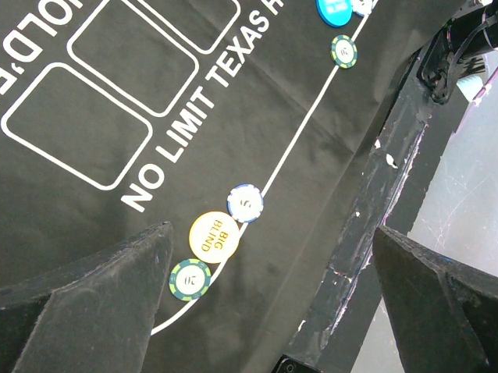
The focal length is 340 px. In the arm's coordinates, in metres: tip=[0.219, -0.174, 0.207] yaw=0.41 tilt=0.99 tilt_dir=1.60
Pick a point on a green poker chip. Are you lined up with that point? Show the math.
Green poker chip: pixel (191, 272)
Where the gripper would land if lowered vertically: (172, 211)
Gap right in the image ~ 0.019 m
Gap up in the image ~ -0.059 m
Image right, in the arm's axes = (cos(yaw), sin(yaw)) = (cos(0.41), sin(0.41)) = (0.917, 0.399)
Image up, in the arm's axes = (-sin(yaw), cos(yaw)) = (-0.399, 0.917)
Move = gap right * image right + gap up * image up = 0.019 * (0.917, 0.399) + (-0.059) * (-0.399, 0.917) = (0.041, -0.047) m
Goal = tip + move = (0.219, -0.174) + (0.041, -0.047) = (0.260, -0.221) m
Length of the move = sqrt(0.041**2 + (-0.047)**2) = 0.062 m
Lined up (within 0.02 m)? 0.062 >= 0.02, so no
